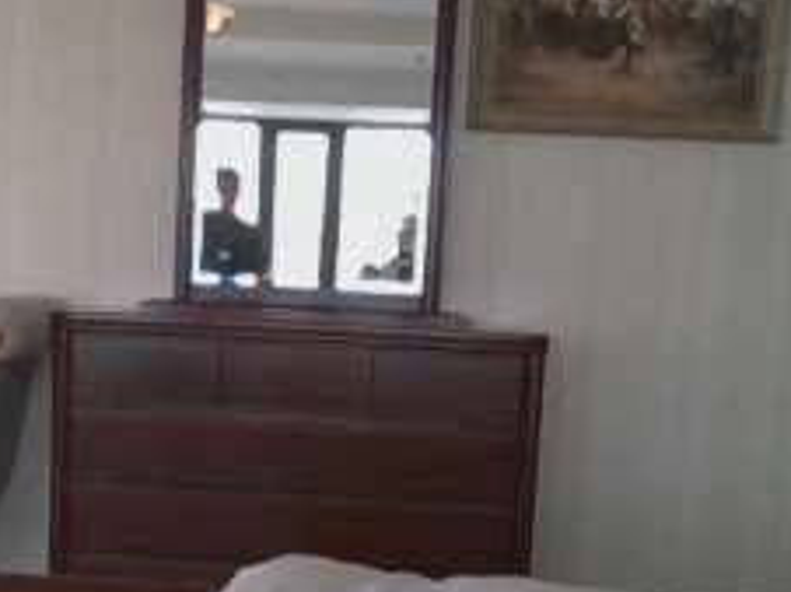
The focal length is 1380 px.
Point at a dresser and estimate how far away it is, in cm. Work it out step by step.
Pixel: (229, 436)
Opposite edges: (57, 441), (537, 441)
Span in the image = 537 - 57 = 480 px
Physical span ~ 111.9 cm
Depth = focal length * physical span / span in the image = 1380 * 111.9 / 480 = 321.7 cm
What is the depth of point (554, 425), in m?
3.676
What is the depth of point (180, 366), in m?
3.216
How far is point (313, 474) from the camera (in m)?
3.238
